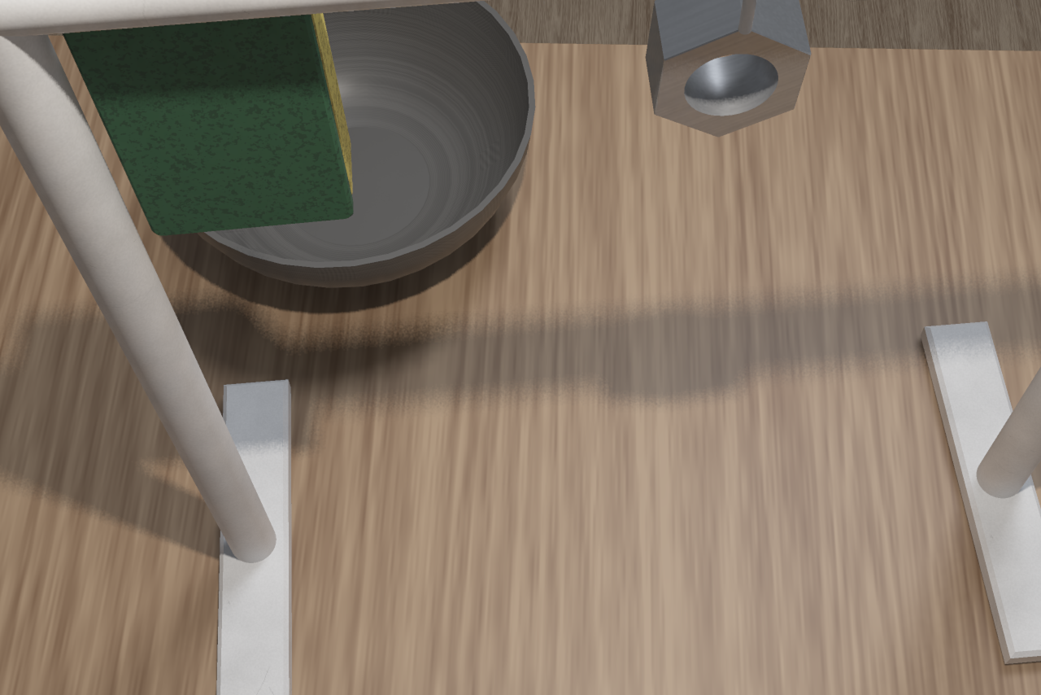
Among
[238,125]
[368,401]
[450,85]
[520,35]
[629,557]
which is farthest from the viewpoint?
[520,35]

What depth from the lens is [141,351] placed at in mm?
448

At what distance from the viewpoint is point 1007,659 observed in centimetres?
59.0

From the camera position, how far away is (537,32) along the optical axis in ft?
5.709

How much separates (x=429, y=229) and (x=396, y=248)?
19 mm

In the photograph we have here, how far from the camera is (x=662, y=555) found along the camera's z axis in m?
0.622

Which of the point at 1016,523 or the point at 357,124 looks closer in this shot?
the point at 1016,523

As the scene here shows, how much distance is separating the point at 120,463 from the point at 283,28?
0.359 meters

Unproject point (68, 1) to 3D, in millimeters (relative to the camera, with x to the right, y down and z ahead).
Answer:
(-101, -77, 315)

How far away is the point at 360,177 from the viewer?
72.1 centimetres

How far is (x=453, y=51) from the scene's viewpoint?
0.721m

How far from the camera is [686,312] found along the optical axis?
683 millimetres

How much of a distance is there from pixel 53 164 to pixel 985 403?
43.9 cm

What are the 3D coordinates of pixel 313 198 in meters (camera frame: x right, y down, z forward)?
(-0.059, -0.042, 0.400)

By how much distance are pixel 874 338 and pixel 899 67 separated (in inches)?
6.70

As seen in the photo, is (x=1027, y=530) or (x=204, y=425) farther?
(x=1027, y=530)

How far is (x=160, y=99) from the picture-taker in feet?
1.173
